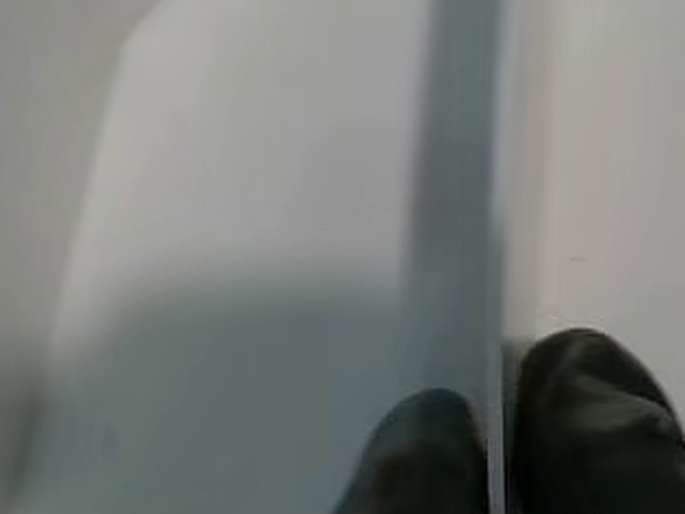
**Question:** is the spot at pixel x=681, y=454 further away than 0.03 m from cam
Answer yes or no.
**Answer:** Yes

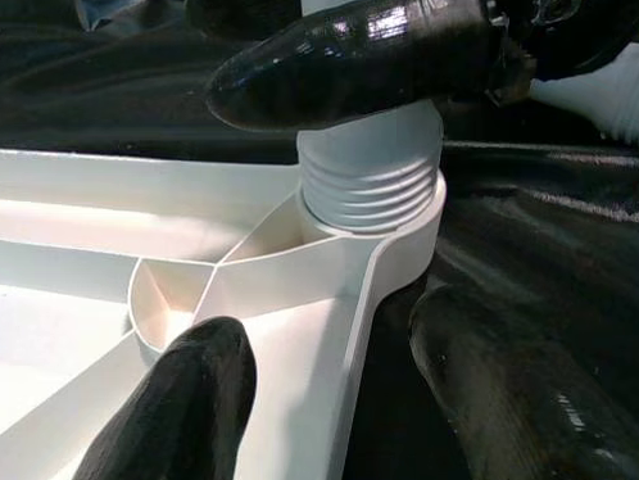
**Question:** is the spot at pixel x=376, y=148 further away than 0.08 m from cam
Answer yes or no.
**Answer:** Yes

